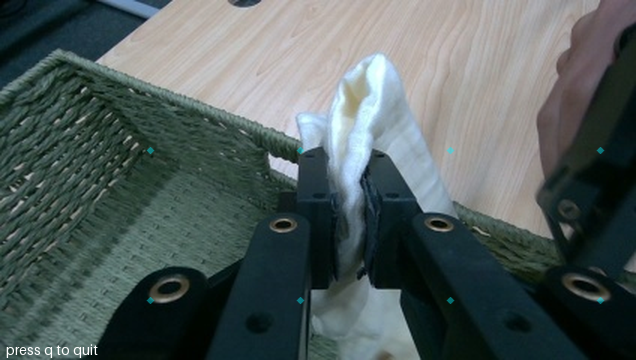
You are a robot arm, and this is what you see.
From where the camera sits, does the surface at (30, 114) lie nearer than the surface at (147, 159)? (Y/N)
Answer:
Y.
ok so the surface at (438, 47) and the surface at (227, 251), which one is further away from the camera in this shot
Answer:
The surface at (438, 47).
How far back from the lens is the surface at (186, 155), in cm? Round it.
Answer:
26 centimetres.
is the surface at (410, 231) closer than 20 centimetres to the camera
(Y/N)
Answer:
Y.
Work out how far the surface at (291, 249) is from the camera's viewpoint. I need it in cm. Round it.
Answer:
7 centimetres.
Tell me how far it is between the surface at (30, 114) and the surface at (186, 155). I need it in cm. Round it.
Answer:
10 centimetres.
